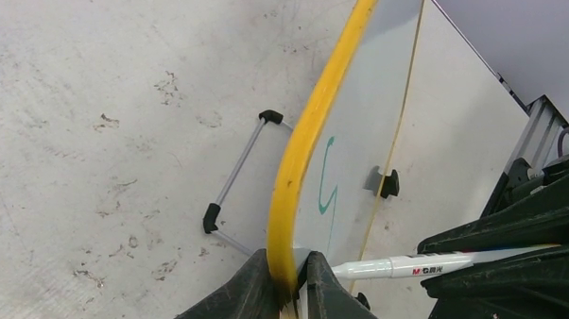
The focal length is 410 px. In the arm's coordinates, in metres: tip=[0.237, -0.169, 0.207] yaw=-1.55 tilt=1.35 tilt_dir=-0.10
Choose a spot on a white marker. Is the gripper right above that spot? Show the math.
White marker: at (436, 263)
Spot straight below the gripper: (290, 259)
Error right in the image ≈ 0.075 m
Error up in the image ≈ 0.011 m
Image right, in the arm's axes = (cos(yaw), sin(yaw)) = (cos(-1.55), sin(-1.55)) = (0.021, -1.000)
Image up, in the arm's axes = (-sin(yaw), cos(yaw)) = (1.000, 0.021)
Move = error right × image right + error up × image up = 0.075 × (0.021, -1.000) + 0.011 × (1.000, 0.021) = (0.013, -0.075) m
Target = tip + move = (0.237, -0.169) + (0.013, -0.075) = (0.250, -0.244) m
Distance to move = √(0.013² + (-0.075)²) = 0.076 m
Lined up (within 0.02 m)? 0.076 ≥ 0.02, so no
